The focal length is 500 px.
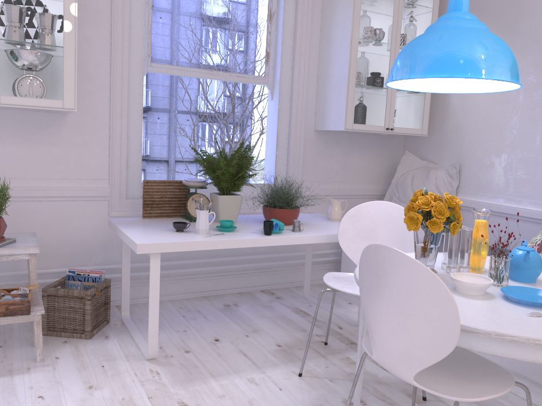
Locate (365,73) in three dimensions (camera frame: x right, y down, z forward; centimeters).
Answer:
(69, -93, 359)

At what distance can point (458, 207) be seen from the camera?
6.53ft

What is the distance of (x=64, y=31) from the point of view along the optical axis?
264 cm

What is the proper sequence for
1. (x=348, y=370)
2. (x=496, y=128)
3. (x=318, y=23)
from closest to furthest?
(x=348, y=370) < (x=496, y=128) < (x=318, y=23)

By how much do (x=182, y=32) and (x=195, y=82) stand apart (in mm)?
3418

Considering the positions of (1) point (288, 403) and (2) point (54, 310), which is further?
(2) point (54, 310)

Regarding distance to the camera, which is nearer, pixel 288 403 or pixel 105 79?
pixel 288 403

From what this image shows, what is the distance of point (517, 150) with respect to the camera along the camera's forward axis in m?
3.40

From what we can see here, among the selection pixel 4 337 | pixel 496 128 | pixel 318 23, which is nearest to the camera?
pixel 4 337

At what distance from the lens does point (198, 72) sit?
3.55m

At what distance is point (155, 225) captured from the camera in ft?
9.35

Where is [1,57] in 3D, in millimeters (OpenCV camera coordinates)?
(-1361, -735, 2525)

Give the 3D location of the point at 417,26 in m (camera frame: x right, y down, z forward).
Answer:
(1.11, -1.34, 3.76)

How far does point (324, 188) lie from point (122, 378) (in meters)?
2.23

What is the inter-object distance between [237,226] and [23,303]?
1.19m

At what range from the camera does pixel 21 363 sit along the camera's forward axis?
7.97 feet

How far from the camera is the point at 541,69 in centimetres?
324

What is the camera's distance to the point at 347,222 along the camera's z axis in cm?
271

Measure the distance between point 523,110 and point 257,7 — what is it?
203cm

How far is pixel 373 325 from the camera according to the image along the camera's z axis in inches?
62.2

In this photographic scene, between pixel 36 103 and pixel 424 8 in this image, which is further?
pixel 424 8

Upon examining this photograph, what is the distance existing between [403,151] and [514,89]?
7.31 ft

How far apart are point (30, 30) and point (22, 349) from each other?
1.64 m
